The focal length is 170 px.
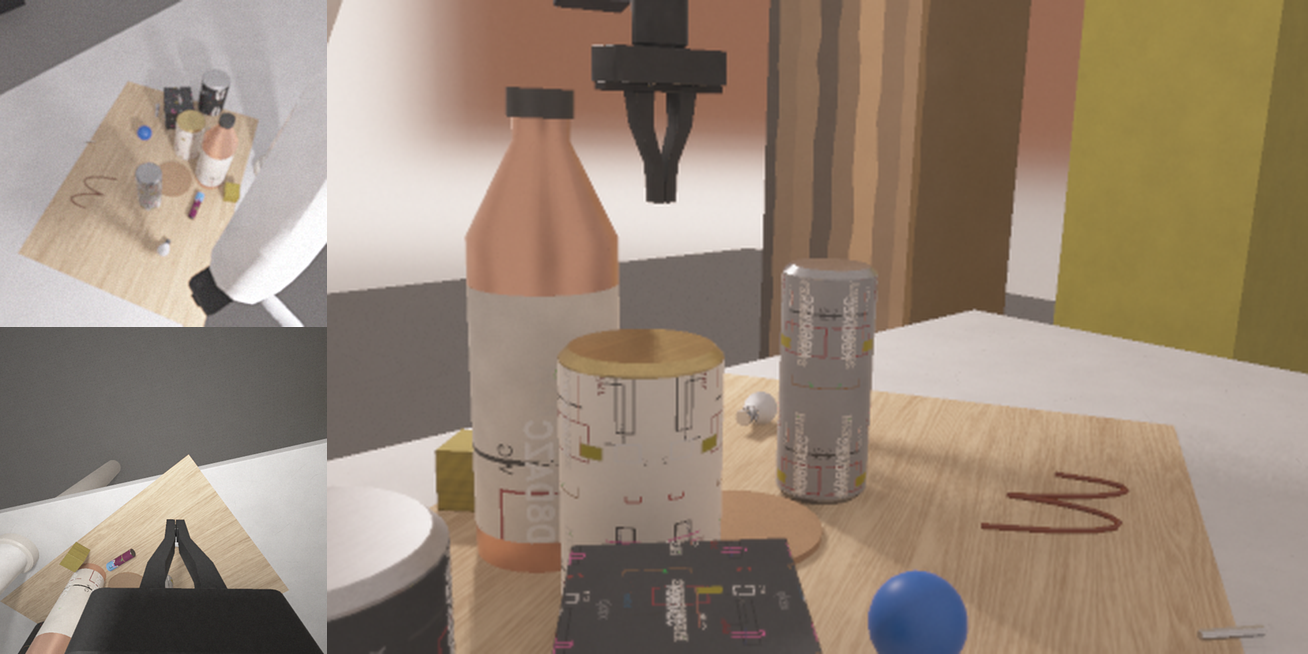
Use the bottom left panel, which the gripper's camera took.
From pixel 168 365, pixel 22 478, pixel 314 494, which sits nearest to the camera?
pixel 314 494

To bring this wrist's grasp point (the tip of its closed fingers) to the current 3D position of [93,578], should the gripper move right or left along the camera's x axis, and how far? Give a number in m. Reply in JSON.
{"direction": "left", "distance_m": 0.152}

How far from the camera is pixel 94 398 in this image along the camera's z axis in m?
0.926

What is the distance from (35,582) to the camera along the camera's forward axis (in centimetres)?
38.9

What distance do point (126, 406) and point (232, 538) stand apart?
0.886m

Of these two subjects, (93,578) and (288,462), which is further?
(93,578)

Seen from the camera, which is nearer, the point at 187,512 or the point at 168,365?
the point at 187,512

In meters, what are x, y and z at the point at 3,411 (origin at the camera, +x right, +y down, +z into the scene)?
(-0.890, -0.436, 0.948)

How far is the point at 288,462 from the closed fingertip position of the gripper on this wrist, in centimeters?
25.2

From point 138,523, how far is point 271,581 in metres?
0.334

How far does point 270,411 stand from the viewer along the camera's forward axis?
37.62 inches

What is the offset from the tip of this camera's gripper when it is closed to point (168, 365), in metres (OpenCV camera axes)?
(0.017, -0.676, 0.705)

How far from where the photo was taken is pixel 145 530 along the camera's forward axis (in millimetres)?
341

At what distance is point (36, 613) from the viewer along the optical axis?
42.7 centimetres

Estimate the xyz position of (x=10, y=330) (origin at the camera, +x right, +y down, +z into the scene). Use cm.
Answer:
(-73.7, -76.8, 82.1)

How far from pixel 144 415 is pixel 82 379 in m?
0.363

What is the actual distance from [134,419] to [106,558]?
81.2 centimetres

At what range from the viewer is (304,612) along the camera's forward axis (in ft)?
1.417

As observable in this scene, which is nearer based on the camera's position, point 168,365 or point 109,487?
point 109,487

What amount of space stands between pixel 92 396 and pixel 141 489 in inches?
34.14

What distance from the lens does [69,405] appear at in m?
0.938

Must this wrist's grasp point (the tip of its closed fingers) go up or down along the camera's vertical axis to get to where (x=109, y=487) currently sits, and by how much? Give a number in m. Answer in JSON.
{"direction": "up", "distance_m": 0.040}

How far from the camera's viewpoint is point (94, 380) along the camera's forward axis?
2.940 feet

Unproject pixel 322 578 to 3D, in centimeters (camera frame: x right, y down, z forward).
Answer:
(36.3, 20.1, 39.1)

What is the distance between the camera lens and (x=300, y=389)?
3.006 feet

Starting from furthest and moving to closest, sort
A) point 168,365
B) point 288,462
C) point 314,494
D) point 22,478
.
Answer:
1. point 22,478
2. point 168,365
3. point 314,494
4. point 288,462

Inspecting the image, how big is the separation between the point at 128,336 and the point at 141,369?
150mm
